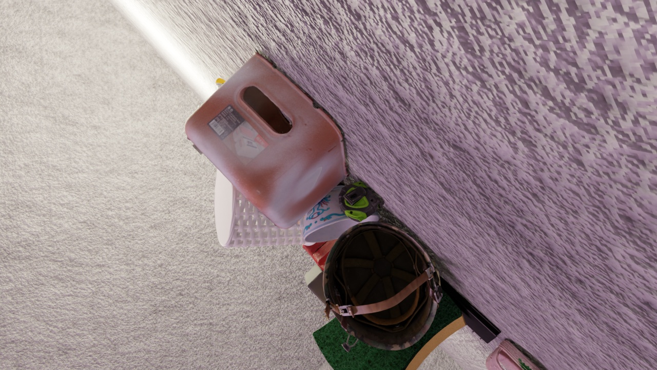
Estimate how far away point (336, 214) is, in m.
0.83
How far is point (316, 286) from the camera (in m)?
1.07
